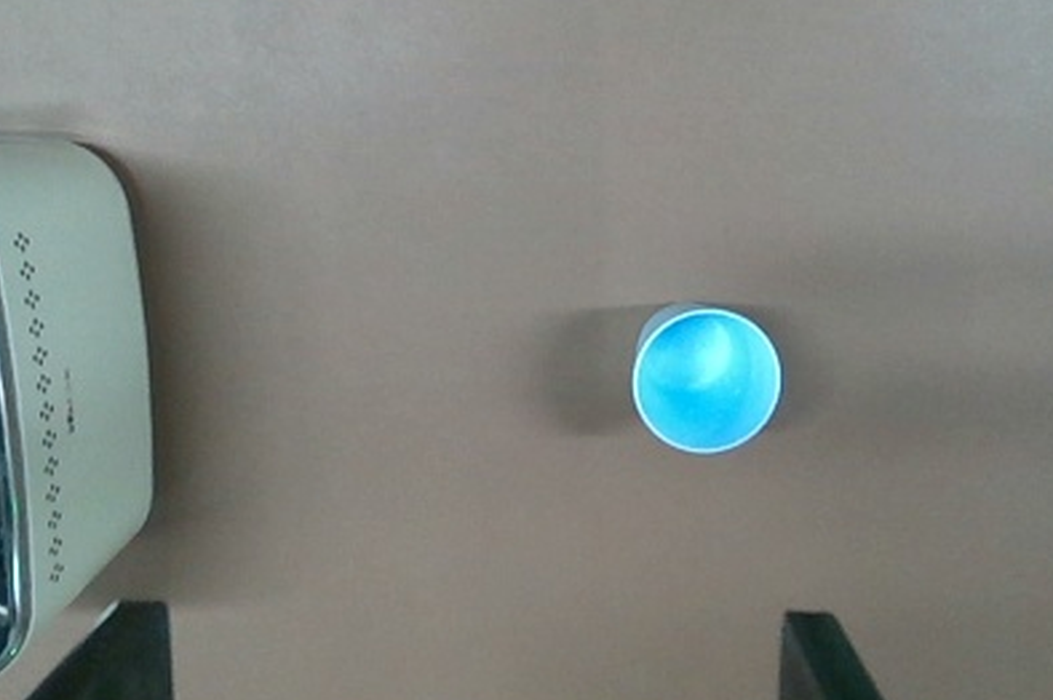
Q1. To pick up the sky-blue cup @ (709, 378), how wide is it across? (Unit: cm) Just the number.
A1. 8.5

Q2. i need the depth for the sky-blue cup @ (709, 378)
(Unit: cm) Just the number.
A2. 60.7

